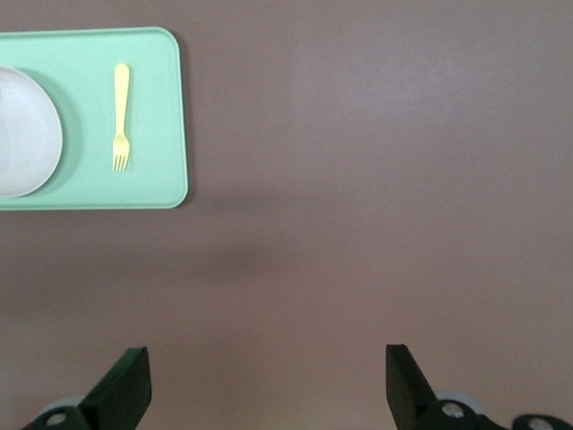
Q1. Less than 1.1 meters from the camera: is that where the spot at (374, 65) is? Write 1 for yes and 0 for no.
A1. 1

Q2. Measure the straight-line distance from the spot at (289, 168) to the spot at (182, 59). I need it in metres. Leave out the unit.
A2. 0.224

Q3. What's the straight distance from the spot at (374, 65) over to the spot at (497, 126), in metres? Leave out the unit.
A3. 0.199

